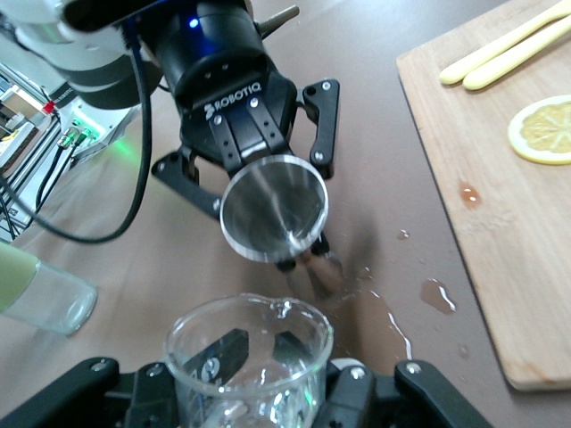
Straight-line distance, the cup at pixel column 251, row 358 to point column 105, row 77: 0.233m.
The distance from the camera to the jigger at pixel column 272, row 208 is 0.180m.
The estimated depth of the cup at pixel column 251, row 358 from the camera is 0.141m.
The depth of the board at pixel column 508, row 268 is 0.197m.
